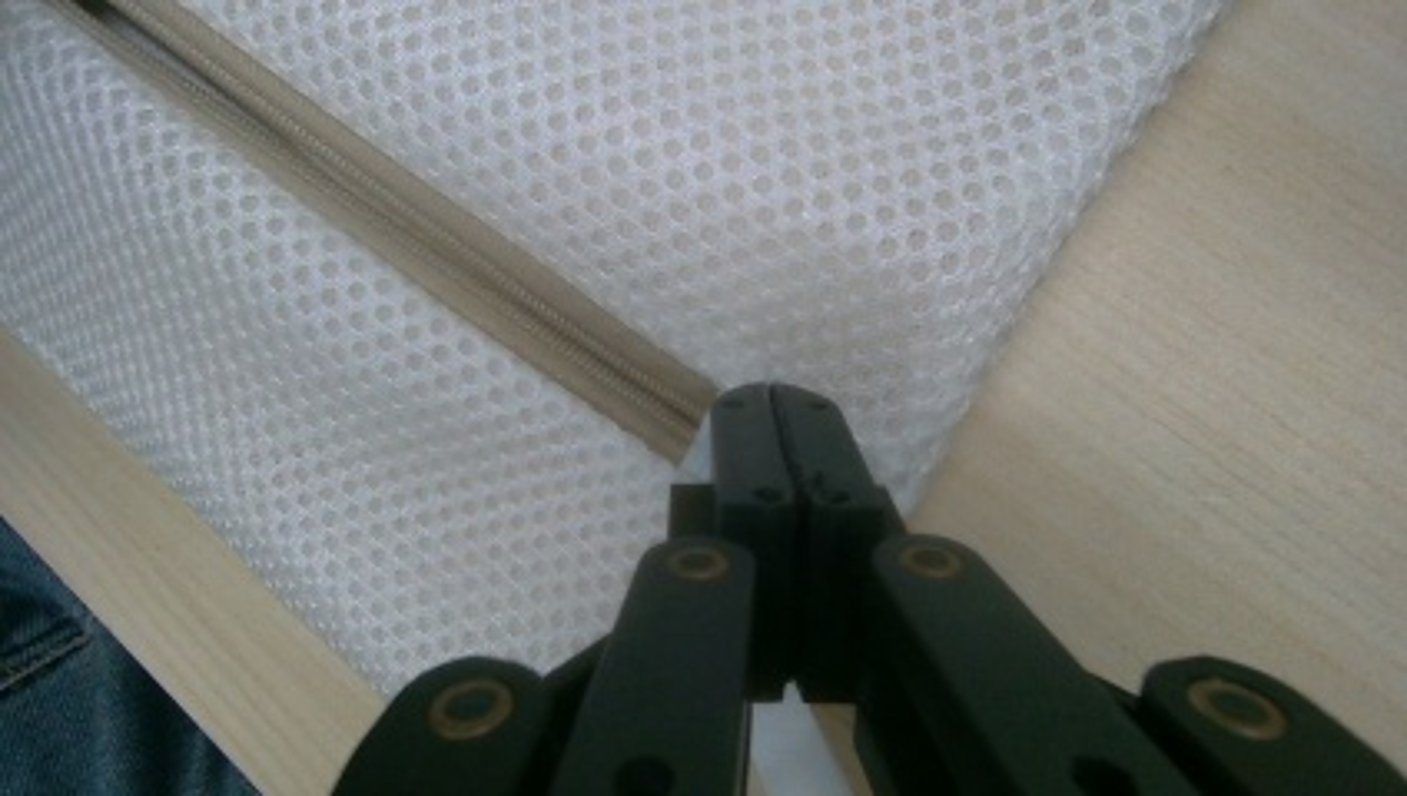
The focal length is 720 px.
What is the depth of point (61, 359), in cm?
14.0
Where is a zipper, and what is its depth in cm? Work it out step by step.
Position in the image: (446, 250)
Opposite edges: (359, 238), (407, 171)
Apparent size = √((407 - 359)² + (238 - 171)²) = 82 px
Physical size ≈ 1.4 cm
Distance = focal length · physical size / apparent size = 720 · 1.4 / 82 = 12.3 cm
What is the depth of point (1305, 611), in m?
0.100
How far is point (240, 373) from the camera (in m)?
0.127
